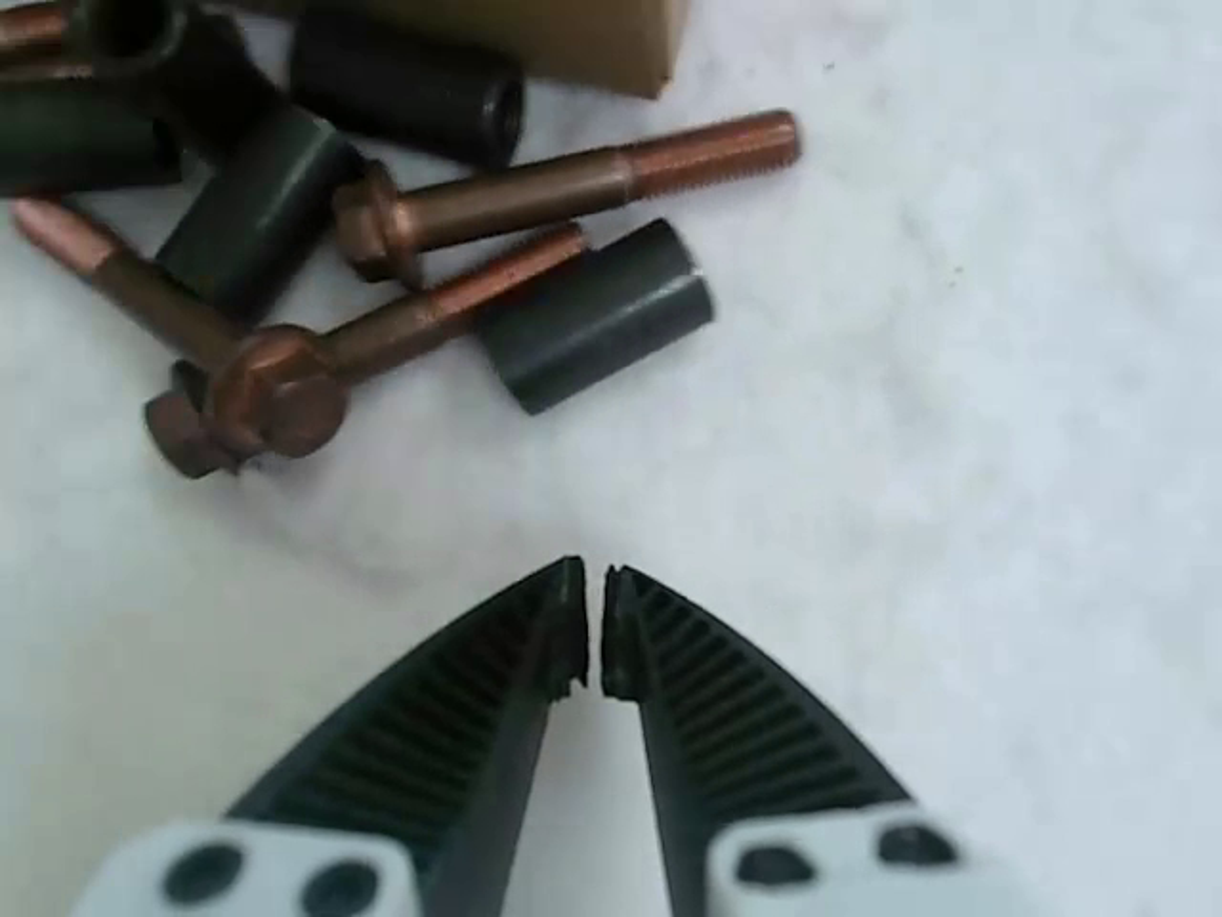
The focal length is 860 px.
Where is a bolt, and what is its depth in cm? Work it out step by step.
Location: (575, 182)
Opposite edges: (339, 231), (731, 180)
Size in pixels = √((731 - 339)² + (231 - 180)²) = 395 px
Actual size ≈ 6.0 cm
Depth = focal length · actual size / size in pixels = 860 · 6.0 / 395 = 13.1 cm
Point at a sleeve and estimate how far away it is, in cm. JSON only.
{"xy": [594, 316], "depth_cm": 12.2}
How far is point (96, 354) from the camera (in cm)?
14.1
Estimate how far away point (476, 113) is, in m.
0.129
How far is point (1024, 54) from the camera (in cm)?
13.9
